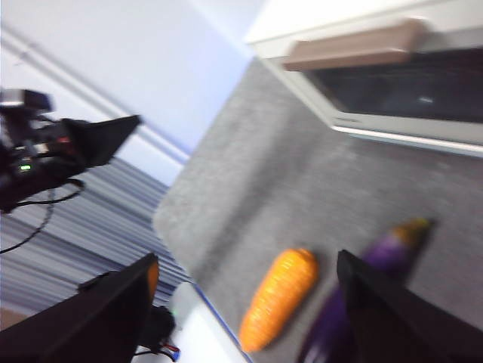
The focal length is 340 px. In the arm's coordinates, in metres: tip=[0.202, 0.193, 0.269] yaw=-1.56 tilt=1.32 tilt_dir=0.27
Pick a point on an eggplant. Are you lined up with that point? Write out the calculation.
Eggplant: pixel (381, 253)
Where the gripper would land if it went straight down: below the image
Offset right in the image ≈ -0.029 m
Offset up in the image ≈ 0.131 m
Image right, in the arm's axes = (cos(yaw), sin(yaw)) = (cos(-1.56), sin(-1.56)) = (0.011, -1.000)
Image up, in the arm's axes = (-sin(yaw), cos(yaw)) = (1.000, 0.011)
Move = offset right × image right + offset up × image up = -0.029 × (0.011, -1.000) + 0.131 × (1.000, 0.011) = (0.131, 0.030) m
Goal = tip + move = (0.202, 0.193) + (0.131, 0.030) = (0.333, 0.223) m
Distance to move = √(0.131² + 0.030²) = 0.134 m
Lined up (within 0.02 m)? 0.134 ≥ 0.02, so no
